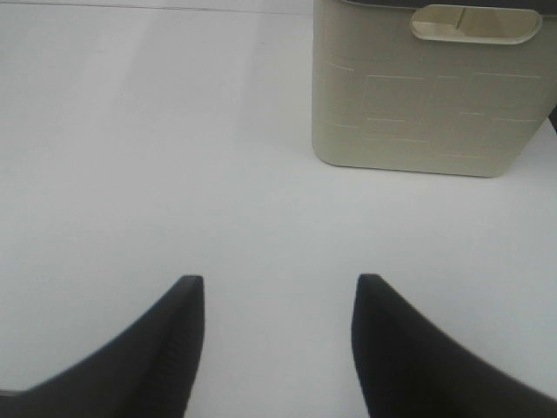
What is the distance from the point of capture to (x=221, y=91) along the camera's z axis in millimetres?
532

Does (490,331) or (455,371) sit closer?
(455,371)

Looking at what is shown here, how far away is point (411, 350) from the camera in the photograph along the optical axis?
0.08m

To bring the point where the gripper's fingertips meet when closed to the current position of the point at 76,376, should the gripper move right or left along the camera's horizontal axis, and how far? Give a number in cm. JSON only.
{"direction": "left", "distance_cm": 3.3}

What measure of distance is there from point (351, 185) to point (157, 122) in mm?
229

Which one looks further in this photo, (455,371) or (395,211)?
(395,211)

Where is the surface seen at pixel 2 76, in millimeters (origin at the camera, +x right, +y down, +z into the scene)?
(-346, -148, 550)

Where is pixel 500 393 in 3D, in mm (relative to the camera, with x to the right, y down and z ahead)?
(34, 30, 67)

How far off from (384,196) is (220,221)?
0.524 feet

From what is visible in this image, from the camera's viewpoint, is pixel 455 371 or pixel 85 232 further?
pixel 85 232

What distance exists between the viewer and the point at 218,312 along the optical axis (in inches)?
13.69

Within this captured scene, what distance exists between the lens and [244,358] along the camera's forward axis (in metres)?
0.33

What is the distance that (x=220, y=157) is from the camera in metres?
0.46

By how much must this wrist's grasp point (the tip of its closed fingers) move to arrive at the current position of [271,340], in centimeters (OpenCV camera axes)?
(-0.5, 8.1, 21.3)

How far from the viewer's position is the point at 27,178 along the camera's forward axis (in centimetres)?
43.8

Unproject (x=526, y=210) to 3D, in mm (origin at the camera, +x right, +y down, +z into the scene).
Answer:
(233, 15, 413)

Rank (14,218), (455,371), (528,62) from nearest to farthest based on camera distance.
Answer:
1. (455,371)
2. (528,62)
3. (14,218)

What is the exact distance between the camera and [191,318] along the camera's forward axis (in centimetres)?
10.3

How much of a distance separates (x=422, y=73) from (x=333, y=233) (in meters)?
0.15

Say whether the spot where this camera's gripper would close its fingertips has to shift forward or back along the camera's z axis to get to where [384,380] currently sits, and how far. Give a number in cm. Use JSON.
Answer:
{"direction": "back", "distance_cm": 2.6}

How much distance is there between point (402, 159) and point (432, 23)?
252 mm

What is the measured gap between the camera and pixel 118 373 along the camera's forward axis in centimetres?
7.2

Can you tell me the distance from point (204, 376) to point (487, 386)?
281mm

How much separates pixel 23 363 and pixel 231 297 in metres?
0.16

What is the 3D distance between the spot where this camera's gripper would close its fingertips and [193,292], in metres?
0.03

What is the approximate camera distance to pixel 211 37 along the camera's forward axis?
0.61 m

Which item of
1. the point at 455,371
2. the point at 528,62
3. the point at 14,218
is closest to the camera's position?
the point at 455,371
